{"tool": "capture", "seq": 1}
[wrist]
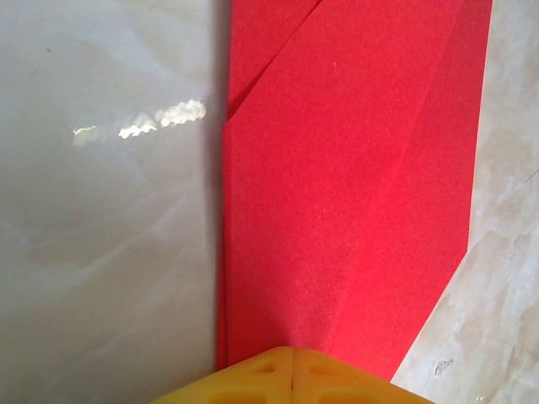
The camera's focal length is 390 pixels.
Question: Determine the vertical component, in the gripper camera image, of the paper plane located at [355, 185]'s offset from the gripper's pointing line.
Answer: Move 0.039 m up.

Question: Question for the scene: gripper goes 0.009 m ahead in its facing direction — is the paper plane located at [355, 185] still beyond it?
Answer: yes

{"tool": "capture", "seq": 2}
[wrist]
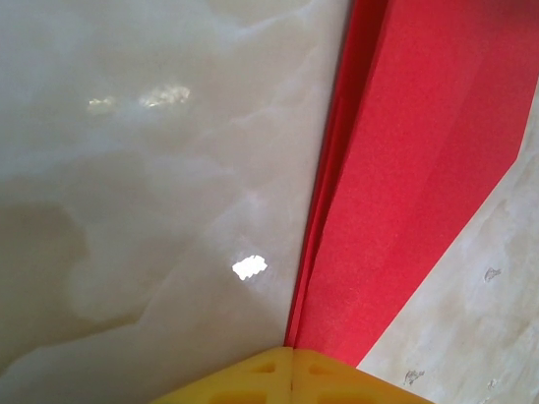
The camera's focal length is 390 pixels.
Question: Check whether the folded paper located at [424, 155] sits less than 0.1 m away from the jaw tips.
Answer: yes

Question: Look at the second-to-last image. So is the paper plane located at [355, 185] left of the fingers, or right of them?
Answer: For the paper plane located at [355, 185], it's right.

